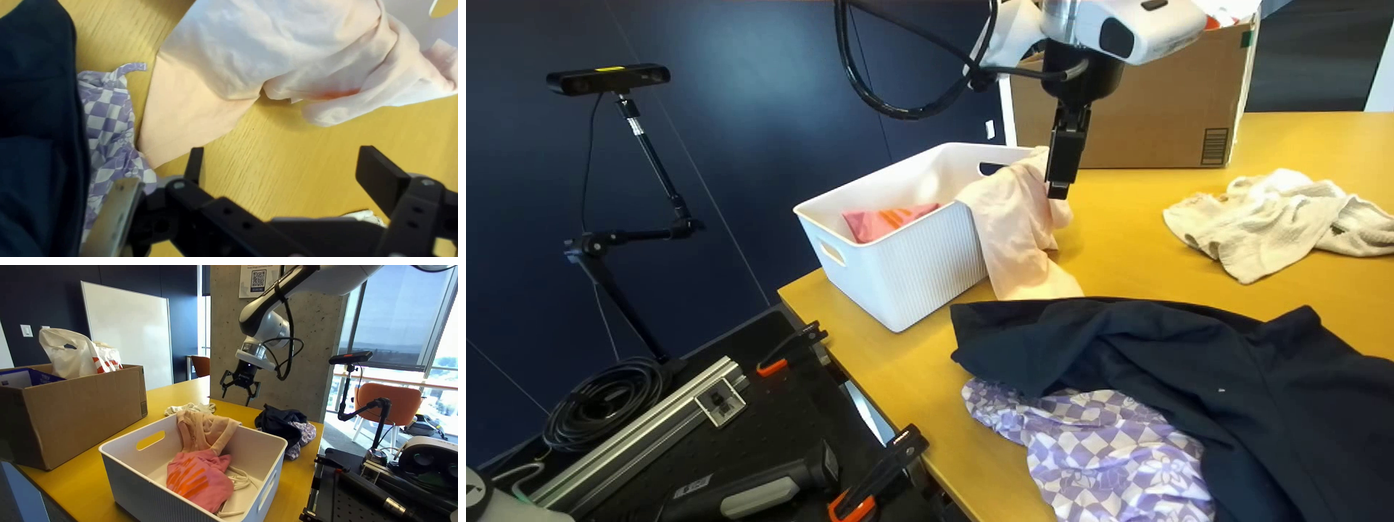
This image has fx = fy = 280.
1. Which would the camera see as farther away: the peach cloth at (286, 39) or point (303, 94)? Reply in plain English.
That would be point (303, 94).
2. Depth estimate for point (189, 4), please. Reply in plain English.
Looks like 31.3 cm.
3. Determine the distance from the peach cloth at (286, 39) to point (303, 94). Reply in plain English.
It comes to 9.7 cm.
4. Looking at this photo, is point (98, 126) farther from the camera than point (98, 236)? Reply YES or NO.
YES
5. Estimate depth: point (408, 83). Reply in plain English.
Approximately 21.7 cm.
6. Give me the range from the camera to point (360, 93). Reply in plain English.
Maybe 23.9 cm.
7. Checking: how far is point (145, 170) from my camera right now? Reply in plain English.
It's roughly 29.1 cm from the lens.
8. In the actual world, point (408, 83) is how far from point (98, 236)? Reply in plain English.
I'd say 23.3 cm.
